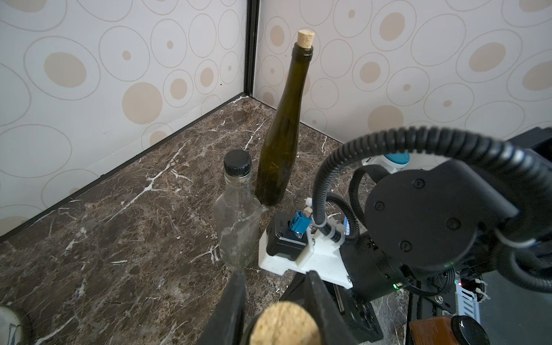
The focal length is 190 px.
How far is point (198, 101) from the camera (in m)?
0.660
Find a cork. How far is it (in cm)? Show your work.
Location: (283, 324)
Edges: (255, 323), (316, 323)
Span in pixels = 316 - 255 = 61 px
Physical span: about 2.0 cm
Distance from the camera = focal length * physical span / span in pixels = 190 * 2.0 / 61 = 6.2 cm
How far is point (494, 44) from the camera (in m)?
0.433
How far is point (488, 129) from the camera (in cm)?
51.7
